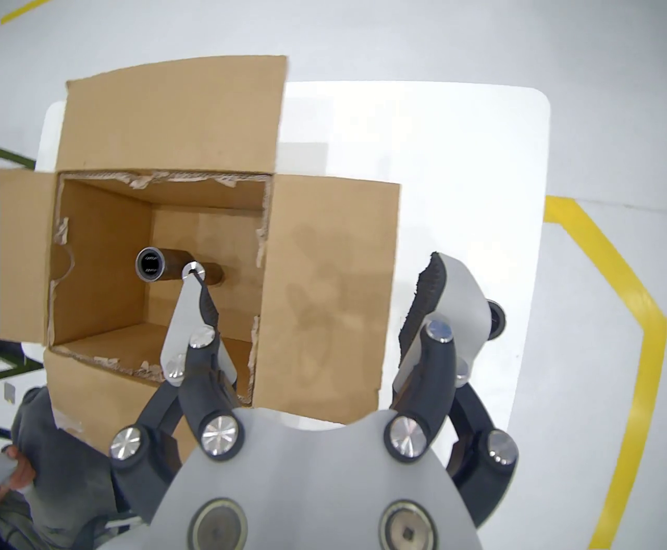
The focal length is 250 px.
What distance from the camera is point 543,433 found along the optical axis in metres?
0.820

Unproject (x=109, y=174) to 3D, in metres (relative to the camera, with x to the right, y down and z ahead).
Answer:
(-0.253, -0.107, 0.281)

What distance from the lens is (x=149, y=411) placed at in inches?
2.98

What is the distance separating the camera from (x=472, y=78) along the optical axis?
937mm

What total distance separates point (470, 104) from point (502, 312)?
29.8 cm

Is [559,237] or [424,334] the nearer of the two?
[424,334]

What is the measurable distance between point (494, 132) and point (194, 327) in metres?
0.440

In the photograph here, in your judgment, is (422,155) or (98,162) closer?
(98,162)

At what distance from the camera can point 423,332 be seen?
0.265ft

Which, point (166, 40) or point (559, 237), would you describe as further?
point (166, 40)

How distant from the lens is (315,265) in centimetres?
23.1

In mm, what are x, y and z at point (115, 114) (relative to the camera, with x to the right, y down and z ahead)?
(-239, -174, 270)

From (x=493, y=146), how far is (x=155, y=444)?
45.7cm

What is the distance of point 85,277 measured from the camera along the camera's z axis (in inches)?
13.36

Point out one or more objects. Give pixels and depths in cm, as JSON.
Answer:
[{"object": "tube", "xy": [149, 261], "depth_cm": 37.7}, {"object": "box", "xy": [334, 292], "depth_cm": 22.8}]

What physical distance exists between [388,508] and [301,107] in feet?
1.556

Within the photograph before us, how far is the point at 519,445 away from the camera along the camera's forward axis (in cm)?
83.8

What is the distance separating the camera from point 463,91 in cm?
34.7
